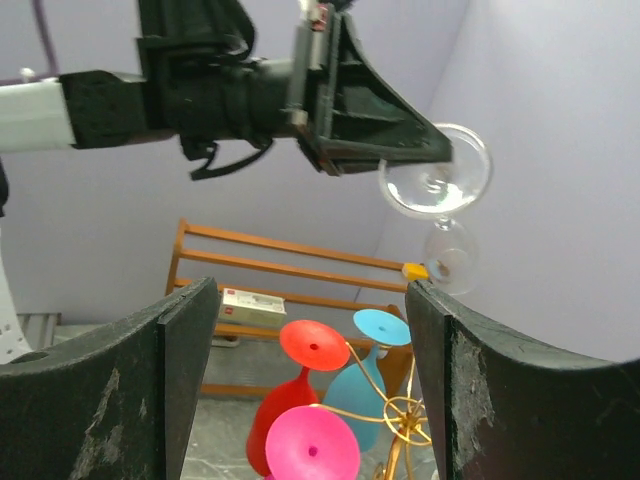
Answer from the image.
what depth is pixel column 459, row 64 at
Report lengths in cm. 86.6 cm
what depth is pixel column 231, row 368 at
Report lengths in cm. 80.0 cm
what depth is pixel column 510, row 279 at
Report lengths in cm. 74.5 cm
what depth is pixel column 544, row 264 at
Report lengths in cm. 69.1 cm
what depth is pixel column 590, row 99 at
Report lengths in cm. 63.6 cm
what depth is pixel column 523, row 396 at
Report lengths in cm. 6.1 cm
